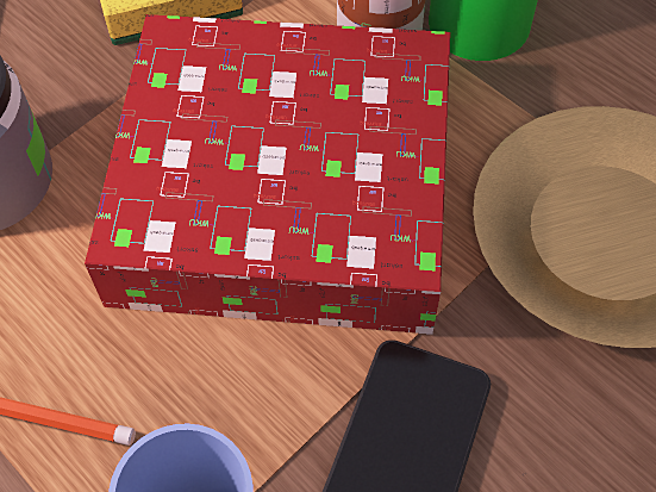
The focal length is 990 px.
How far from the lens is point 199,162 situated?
0.586 m

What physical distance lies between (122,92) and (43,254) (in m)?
0.136

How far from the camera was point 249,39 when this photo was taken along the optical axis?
0.633m

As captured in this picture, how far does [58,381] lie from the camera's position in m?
0.578

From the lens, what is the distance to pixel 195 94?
0.612 meters

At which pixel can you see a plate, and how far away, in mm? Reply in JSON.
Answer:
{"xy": [617, 226], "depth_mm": 623}

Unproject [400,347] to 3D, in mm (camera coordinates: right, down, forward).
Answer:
(42, 59, 579)

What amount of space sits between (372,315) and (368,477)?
9.2cm

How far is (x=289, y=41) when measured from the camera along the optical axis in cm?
63.2

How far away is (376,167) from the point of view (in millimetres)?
583

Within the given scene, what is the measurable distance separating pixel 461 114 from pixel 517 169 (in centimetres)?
6.3

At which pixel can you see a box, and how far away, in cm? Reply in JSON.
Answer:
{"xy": [279, 175], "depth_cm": 58.1}

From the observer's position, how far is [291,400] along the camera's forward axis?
57.2cm

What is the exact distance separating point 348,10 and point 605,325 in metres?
0.261

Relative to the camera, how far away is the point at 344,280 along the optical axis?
546 millimetres

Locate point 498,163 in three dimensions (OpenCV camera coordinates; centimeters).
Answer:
(10.8, -5.2, 63.1)
